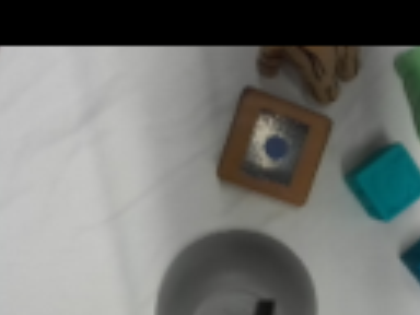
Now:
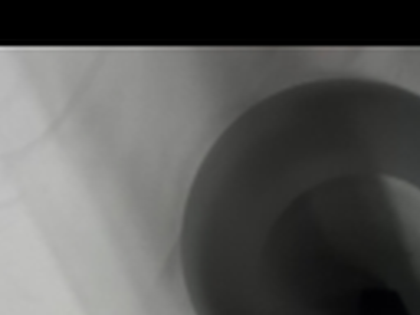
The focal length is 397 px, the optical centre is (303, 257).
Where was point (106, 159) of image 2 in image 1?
[131, 241]
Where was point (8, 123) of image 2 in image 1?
[86, 212]
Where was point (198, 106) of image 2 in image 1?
[184, 228]
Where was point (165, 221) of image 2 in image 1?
[152, 277]
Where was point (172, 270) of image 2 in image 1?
[148, 302]
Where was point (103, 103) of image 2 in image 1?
[137, 215]
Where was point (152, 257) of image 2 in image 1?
[139, 293]
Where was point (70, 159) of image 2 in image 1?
[112, 236]
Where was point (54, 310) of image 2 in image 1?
[78, 308]
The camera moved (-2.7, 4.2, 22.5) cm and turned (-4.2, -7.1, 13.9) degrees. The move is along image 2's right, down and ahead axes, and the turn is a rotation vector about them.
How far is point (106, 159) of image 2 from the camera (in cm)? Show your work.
Same point in image 1: (131, 241)
Lens distortion: small
Corrected for the turn = (131, 241) rotated by (4.2, 7.1, -13.9) degrees = (184, 248)
Disparity in y = 248 - 159 = 89 px
Pixels from centre = 248 - 257 = -9 px
Depth = (focal length · move down - pixels from centre · move ahead) / disparity = (397 · 4.2 - (-9) · 22.5) / 89 = (1667.4 - (-202.5)) / 89 = 1869.9 / 89 = 21.0 cm
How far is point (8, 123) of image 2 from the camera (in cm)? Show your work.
Same point in image 1: (86, 212)
Lens distortion: small
Corrected for the turn = (86, 212) rotated by (4.2, 7.1, -13.9) degrees = (137, 231)
Disparity in x = 137 - 8 = 129 px
Pixels from centre = 137 - 303 = -166 px
Depth = (focal length · move right - pixels from centre · move ahead) / disparity = (397 · (-2.7) - (-166) · 22.5) / 129 = (-1071.9 - (-3735)) / 129 = 2663.1 / 129 = 20.6 cm
